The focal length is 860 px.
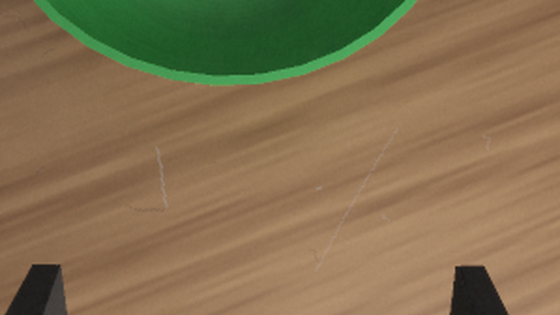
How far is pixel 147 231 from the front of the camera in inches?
11.96

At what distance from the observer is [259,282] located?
30.4 cm

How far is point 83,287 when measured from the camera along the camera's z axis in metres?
0.30

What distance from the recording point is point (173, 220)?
0.30 meters
